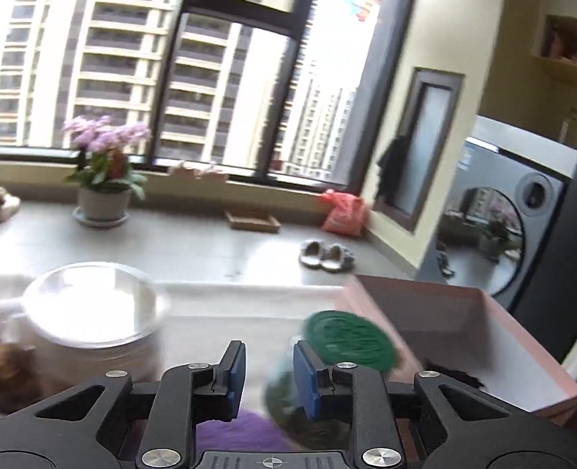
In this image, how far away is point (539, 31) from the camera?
62.06 inches

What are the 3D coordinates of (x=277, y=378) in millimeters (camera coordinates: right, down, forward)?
(-6, 95, 234)

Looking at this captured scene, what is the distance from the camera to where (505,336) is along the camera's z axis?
1.179 feet

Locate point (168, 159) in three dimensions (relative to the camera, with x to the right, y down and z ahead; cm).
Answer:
(-68.9, -43.9, 207.1)

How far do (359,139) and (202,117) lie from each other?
3.469 ft

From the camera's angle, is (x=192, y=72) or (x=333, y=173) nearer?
(x=192, y=72)

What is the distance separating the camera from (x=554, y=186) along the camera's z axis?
1234 mm

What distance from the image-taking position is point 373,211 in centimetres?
243.4

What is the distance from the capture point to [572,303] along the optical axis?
1122 mm

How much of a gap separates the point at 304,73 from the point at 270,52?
251mm

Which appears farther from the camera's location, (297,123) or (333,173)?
(333,173)

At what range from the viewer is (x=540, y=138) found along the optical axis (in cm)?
132.2

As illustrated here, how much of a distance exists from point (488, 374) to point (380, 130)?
88.81 inches

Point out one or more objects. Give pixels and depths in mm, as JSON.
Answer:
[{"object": "box", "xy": [494, 344], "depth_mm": 372}, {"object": "washing machine", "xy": [500, 228], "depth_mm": 1476}, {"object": "sponge", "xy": [242, 428], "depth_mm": 203}]

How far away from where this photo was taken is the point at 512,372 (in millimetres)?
337

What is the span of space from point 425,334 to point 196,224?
166.2cm

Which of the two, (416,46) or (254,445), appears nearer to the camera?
(254,445)

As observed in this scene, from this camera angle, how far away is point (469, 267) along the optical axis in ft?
5.33
